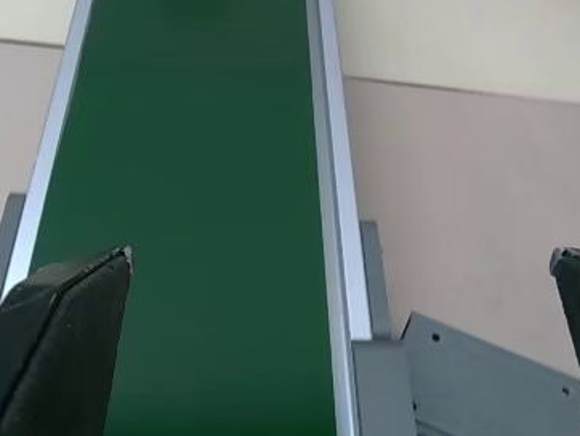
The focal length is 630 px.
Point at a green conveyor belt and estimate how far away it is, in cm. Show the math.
Pixel: (185, 164)
Opposite edges: (39, 238), (320, 218)
Size in the image = √((320 - 39)² + (238 - 218)²) = 282 px
True size ≈ 7.5 cm
Distance from the camera = focal length · true size / size in the image = 630 · 7.5 / 282 = 16.8 cm
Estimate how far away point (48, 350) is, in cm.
7.0
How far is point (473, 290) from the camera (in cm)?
23.8
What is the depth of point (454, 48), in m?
0.320
